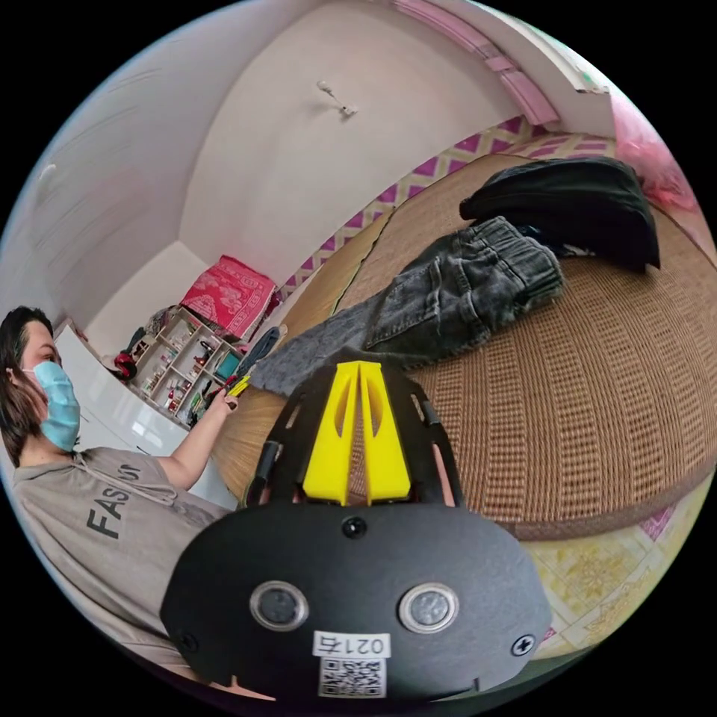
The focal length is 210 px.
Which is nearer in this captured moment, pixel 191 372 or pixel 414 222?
pixel 414 222

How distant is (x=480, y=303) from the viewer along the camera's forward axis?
0.296m

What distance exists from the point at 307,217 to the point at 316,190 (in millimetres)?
374

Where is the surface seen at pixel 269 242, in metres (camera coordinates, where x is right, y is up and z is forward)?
(-1.325, 1.771, 2.592)

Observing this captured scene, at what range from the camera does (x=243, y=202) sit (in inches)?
82.62

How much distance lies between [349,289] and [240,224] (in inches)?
109.45

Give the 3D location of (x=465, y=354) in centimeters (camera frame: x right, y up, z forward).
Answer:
(18.9, 2.2, 36.1)

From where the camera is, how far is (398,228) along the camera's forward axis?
1182mm

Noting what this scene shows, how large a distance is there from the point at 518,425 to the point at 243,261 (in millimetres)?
3948

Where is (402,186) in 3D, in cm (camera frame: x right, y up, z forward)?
(40.2, 174.8, 162.0)

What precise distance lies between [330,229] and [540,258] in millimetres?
2582

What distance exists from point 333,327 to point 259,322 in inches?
112.66

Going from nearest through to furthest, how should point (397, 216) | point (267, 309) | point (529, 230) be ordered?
point (529, 230), point (397, 216), point (267, 309)

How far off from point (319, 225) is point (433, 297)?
2.531 m

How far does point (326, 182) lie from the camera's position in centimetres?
177.8

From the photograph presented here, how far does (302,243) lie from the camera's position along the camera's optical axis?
2.510m

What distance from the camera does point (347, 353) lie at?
1.803ft

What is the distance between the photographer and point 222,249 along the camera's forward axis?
282.4 centimetres

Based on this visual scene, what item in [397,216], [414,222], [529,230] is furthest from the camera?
[397,216]

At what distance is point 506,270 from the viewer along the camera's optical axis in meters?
0.278

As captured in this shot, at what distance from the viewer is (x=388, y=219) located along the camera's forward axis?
5.311 ft

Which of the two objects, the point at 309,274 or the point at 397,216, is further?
the point at 309,274

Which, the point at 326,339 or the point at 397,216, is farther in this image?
the point at 397,216
